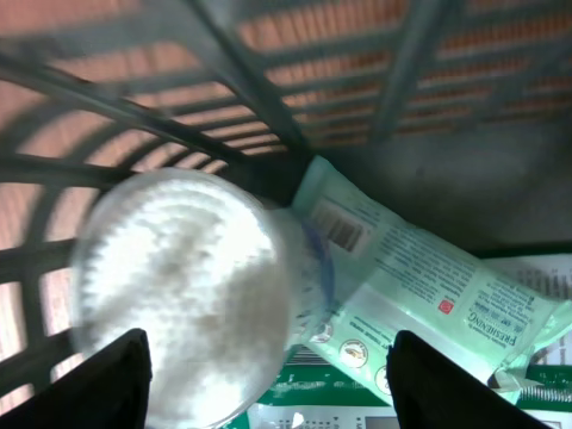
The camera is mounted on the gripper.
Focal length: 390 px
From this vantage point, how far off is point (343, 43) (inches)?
3 in
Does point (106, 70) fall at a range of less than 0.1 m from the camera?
yes
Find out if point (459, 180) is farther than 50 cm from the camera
no
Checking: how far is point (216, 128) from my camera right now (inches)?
5 in
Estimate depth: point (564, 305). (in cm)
17 cm
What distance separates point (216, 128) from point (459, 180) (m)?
0.13 m
